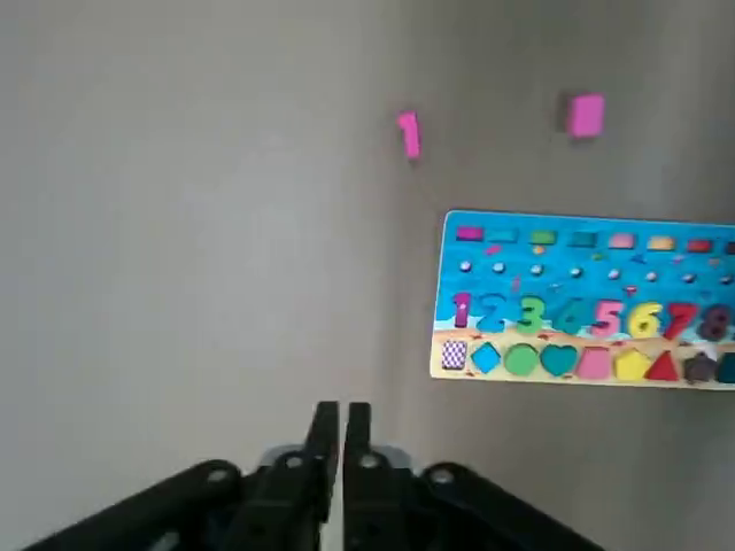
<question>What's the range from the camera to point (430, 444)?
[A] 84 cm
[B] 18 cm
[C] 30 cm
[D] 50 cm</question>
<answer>D</answer>
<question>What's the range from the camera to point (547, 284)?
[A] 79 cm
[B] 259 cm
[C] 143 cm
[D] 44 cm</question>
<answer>D</answer>
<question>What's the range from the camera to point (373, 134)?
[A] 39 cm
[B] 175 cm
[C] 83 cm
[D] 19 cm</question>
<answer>A</answer>
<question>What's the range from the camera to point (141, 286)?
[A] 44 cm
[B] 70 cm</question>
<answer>A</answer>
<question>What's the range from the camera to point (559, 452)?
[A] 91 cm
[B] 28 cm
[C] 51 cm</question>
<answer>C</answer>
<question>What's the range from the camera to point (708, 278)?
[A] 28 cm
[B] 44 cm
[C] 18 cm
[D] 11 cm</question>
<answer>B</answer>
